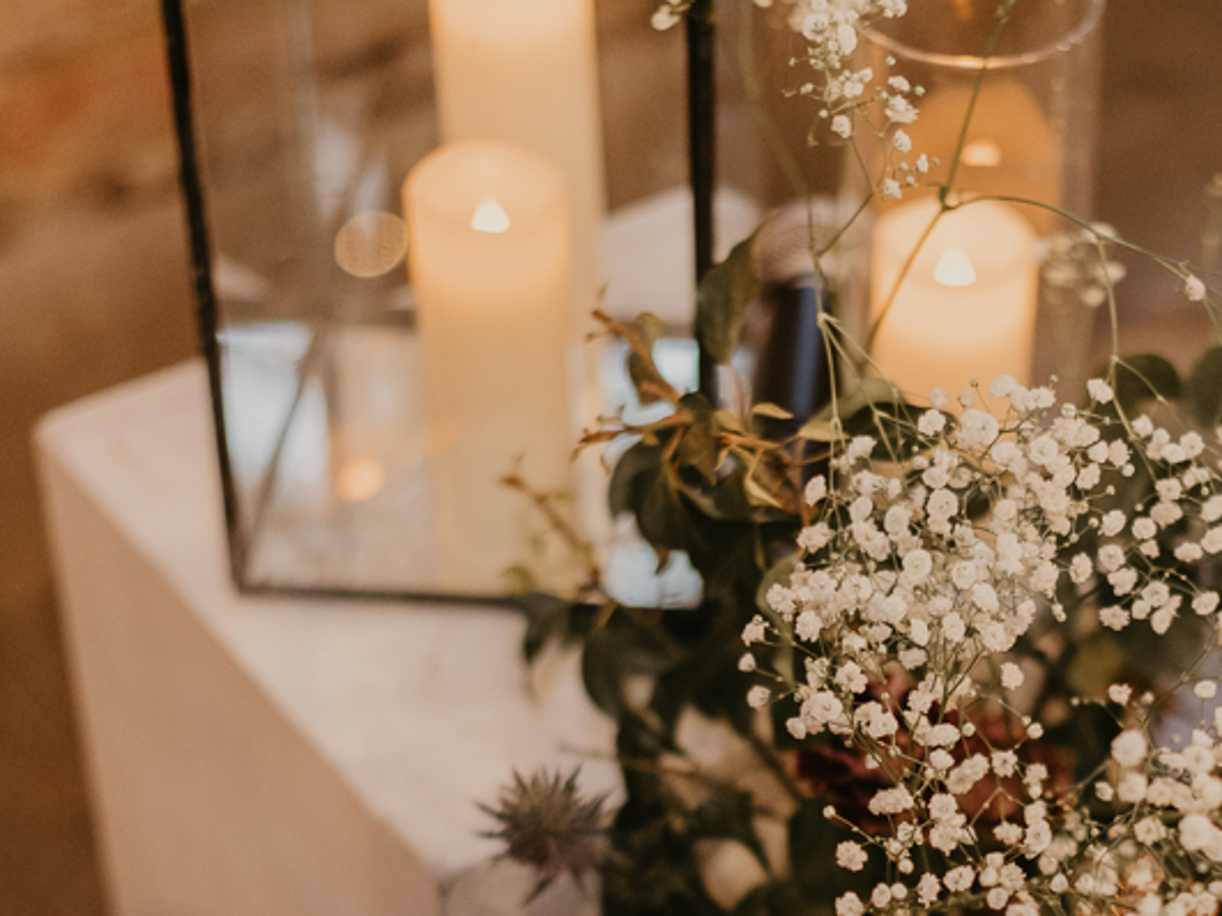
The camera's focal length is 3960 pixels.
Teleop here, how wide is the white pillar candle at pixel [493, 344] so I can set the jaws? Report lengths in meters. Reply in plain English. It measures about 0.05 m.
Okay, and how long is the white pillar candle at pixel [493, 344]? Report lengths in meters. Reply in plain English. Roughly 0.15 m.
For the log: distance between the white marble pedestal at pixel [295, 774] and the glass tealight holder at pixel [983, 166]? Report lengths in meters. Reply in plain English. About 0.32 m apart.
